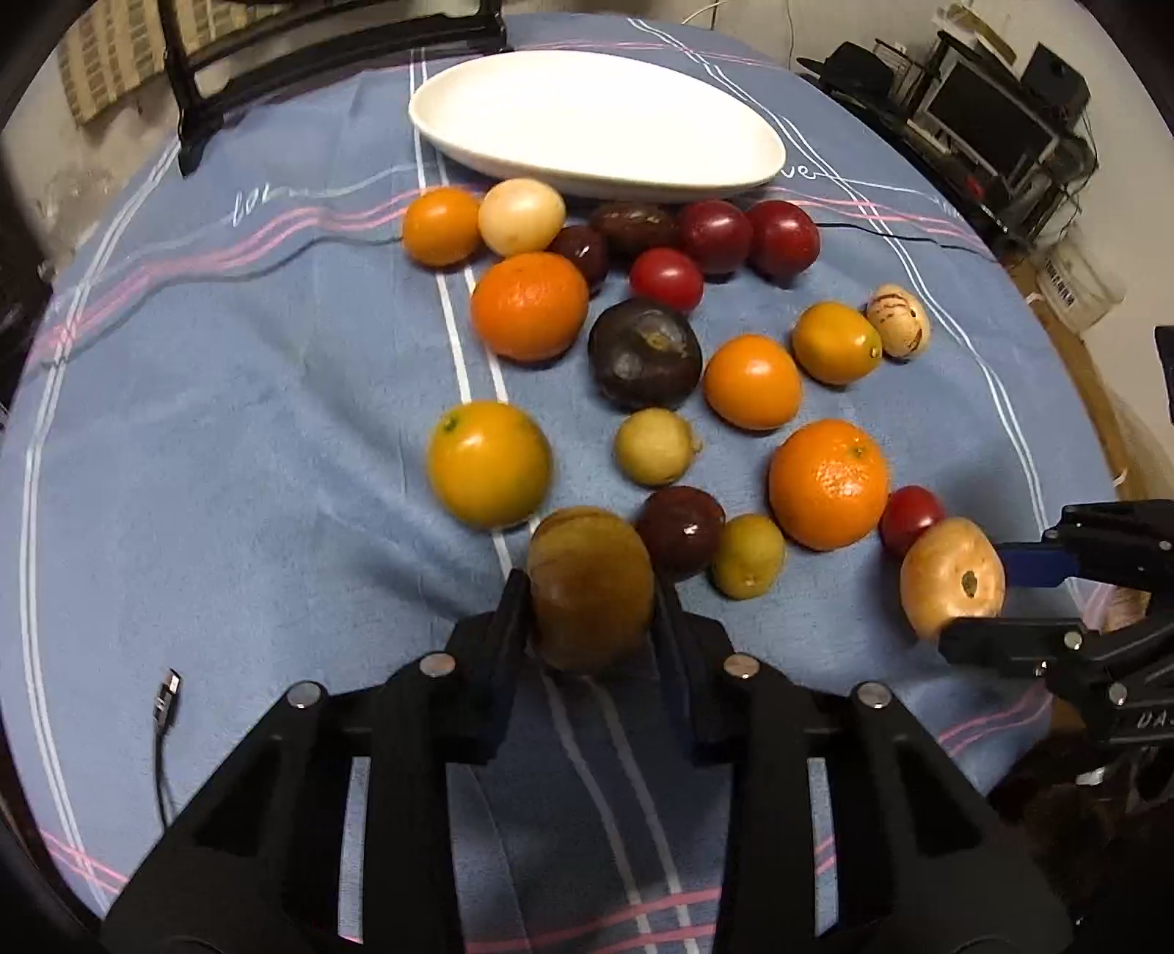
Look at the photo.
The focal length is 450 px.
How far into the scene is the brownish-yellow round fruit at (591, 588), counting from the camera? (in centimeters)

About 11 cm from the camera.

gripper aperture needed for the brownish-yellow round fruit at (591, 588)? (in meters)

Probably around 0.03 m.

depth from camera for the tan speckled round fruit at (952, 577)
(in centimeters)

11 cm.

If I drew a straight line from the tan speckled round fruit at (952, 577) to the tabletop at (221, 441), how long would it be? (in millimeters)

Around 281 mm.

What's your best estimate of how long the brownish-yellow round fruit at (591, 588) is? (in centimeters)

4 cm, roughly.

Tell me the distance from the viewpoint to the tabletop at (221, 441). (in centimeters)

Roughly 14 cm.

